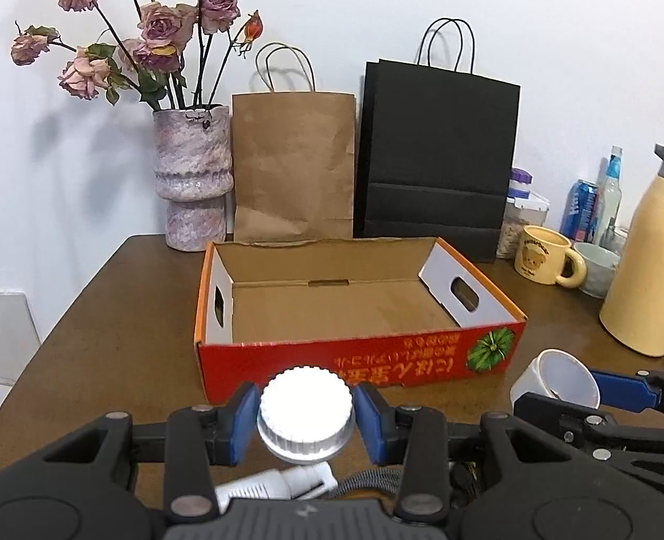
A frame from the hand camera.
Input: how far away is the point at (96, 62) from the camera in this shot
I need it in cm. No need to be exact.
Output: About 41 cm from the camera.
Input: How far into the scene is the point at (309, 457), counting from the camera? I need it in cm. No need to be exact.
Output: Close to 13 cm.
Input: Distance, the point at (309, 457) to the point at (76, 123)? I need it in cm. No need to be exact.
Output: It's about 77 cm.
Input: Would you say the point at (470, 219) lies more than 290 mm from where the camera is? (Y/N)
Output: Y
